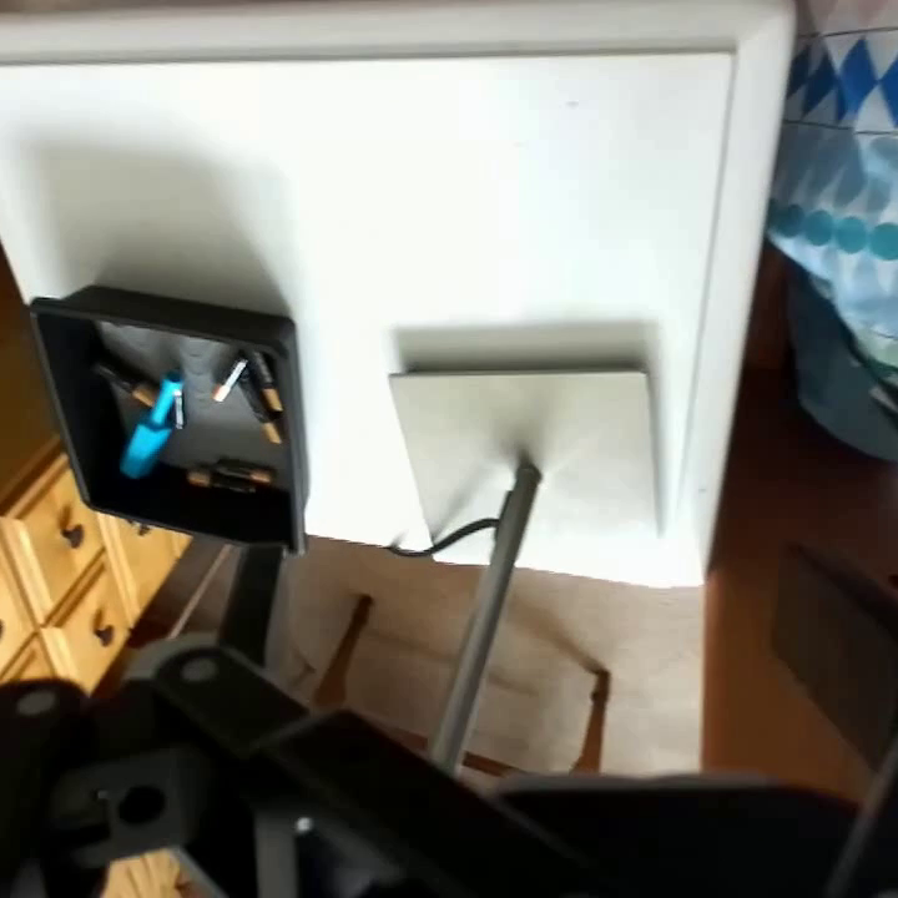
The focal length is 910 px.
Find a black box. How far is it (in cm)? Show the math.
Position in the image: (256, 519)
Edges: (51, 395), (302, 437)
Size in the image = √((302 - 51)² + (437 - 395)²) = 254 px
Physical size ≈ 17.1 cm
Distance = focal length × physical size / size in the image = 910 × 17.1 / 254 = 61.3 cm
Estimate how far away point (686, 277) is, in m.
0.47
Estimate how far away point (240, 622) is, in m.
0.13
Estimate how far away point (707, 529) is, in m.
0.58
